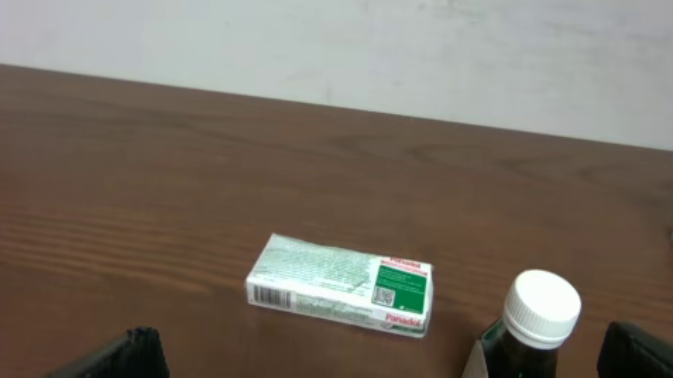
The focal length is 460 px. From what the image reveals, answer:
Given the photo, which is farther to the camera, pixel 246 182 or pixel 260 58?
pixel 260 58

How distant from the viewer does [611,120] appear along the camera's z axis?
58.4 cm

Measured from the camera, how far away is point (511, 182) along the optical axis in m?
0.489

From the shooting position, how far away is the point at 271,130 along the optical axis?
55.1cm

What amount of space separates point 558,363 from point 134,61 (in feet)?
1.991

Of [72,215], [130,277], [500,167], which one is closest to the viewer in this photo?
[130,277]

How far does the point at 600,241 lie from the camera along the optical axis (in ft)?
1.347

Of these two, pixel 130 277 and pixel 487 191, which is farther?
pixel 487 191

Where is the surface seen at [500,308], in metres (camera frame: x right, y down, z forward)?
(0.122, 0.089, 0.333)

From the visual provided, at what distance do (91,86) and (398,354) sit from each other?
0.544m

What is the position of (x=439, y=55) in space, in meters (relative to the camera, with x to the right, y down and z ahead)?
(0.131, -0.168, 0.570)

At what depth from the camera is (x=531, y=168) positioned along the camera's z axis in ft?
1.712

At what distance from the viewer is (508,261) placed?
0.378 m

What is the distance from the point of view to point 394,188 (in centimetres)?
46.4

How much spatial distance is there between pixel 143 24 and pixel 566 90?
551 mm

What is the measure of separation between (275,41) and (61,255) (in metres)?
0.358

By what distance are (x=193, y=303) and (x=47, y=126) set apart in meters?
0.330

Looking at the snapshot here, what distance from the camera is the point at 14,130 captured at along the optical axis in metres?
0.509

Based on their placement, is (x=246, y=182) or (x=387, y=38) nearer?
(x=246, y=182)

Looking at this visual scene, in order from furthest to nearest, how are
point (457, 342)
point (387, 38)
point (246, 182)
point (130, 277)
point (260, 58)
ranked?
point (260, 58) > point (387, 38) > point (246, 182) > point (130, 277) > point (457, 342)

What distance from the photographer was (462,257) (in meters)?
0.380

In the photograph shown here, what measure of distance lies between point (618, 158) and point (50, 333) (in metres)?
0.616

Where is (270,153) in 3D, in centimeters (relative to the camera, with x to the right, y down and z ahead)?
(-7.1, -3.9, 50.8)
